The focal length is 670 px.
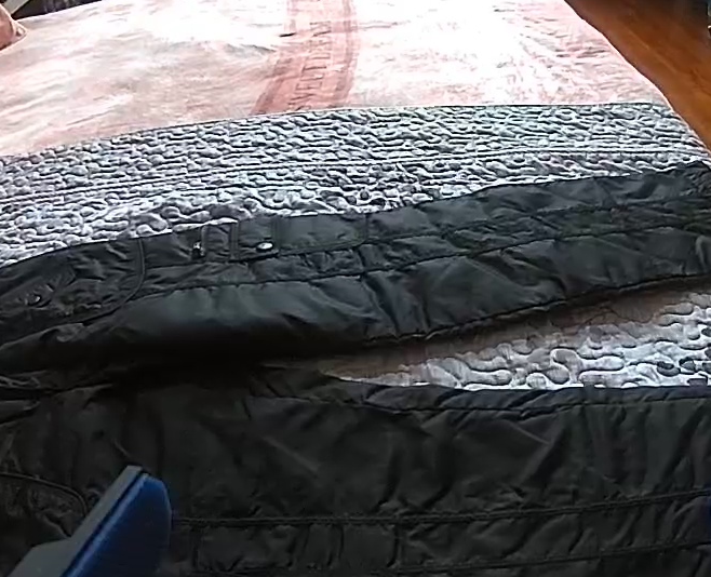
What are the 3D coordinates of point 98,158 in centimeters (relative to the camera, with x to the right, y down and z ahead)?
(-38.4, -19.1, 92.2)

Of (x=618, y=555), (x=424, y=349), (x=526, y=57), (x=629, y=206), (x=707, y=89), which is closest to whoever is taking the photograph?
(x=618, y=555)

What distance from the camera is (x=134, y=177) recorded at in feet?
2.842

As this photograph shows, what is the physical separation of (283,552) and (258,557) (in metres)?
0.019

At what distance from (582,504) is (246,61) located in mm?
988

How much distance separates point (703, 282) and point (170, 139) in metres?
0.745

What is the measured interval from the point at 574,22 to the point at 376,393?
105.1 cm

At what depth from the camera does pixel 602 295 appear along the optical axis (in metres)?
0.616

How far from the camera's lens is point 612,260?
25.35 inches

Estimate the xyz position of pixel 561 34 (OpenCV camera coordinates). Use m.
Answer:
(0.394, -0.504, 1.191)

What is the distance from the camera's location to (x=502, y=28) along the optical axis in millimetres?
1226

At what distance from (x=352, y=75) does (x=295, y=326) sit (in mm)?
627

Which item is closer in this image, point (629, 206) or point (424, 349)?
point (424, 349)

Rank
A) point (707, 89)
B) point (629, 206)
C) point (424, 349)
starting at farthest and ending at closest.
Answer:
point (707, 89)
point (629, 206)
point (424, 349)

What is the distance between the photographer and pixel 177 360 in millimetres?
574

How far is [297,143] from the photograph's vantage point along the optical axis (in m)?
0.896

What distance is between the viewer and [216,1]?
1.483 metres

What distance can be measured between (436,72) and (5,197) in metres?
0.706

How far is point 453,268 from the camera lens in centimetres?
64.6

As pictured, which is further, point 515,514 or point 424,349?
point 424,349

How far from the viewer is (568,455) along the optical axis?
490 mm

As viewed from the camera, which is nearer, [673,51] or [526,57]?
[526,57]

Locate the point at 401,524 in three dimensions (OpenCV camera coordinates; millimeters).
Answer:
(31, 175, 471)
